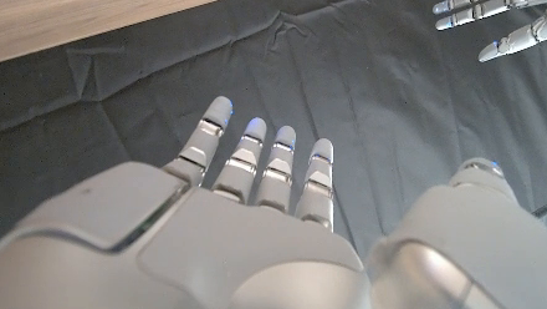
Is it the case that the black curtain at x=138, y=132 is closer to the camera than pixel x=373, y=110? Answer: yep
